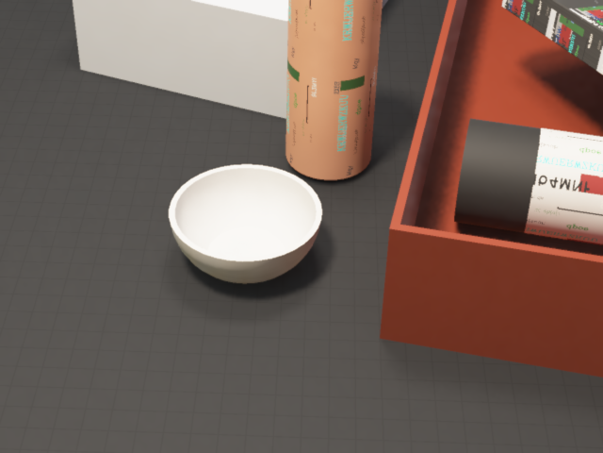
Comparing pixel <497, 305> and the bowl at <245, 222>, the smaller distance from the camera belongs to pixel <497, 305>.
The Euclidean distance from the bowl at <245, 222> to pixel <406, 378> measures 14 cm.
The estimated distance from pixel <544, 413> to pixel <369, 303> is 11 cm.
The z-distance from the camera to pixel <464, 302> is 58 cm.
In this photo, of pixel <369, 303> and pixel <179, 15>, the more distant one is pixel <179, 15>.
